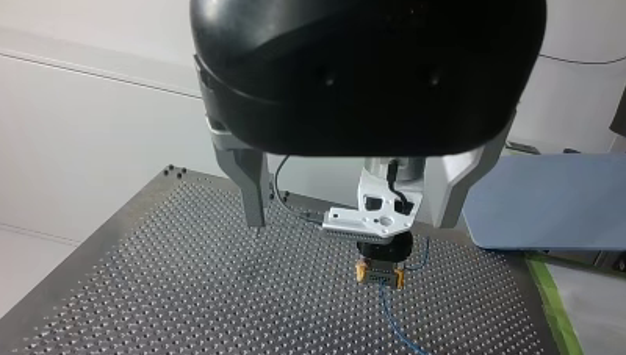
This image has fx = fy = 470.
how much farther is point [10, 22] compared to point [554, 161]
18 cm
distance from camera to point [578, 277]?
98 cm
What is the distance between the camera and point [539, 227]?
103 cm
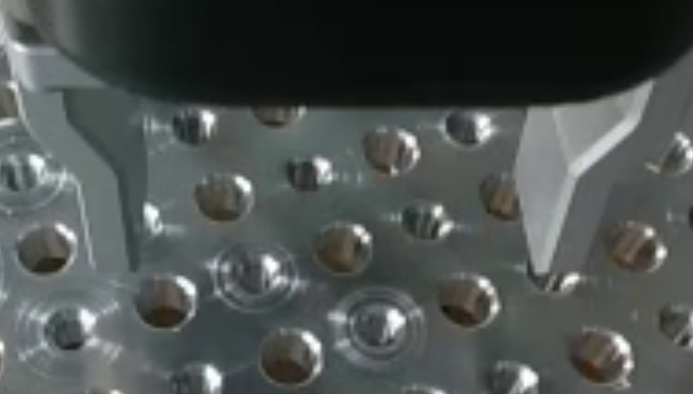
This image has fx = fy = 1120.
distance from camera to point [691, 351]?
17 cm
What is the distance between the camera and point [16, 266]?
16 cm
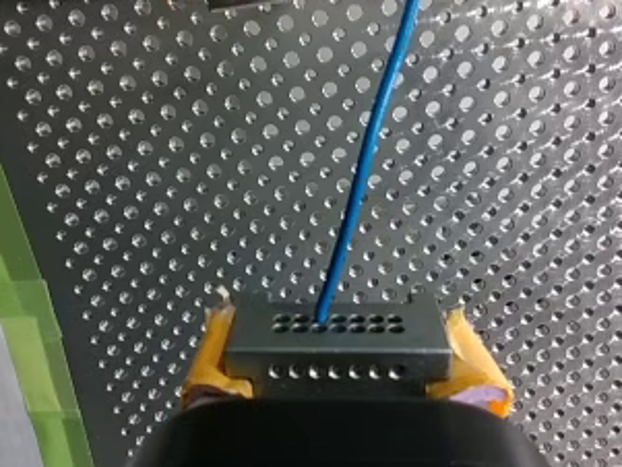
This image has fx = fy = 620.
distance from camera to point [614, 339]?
42 cm
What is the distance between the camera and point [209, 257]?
42 cm
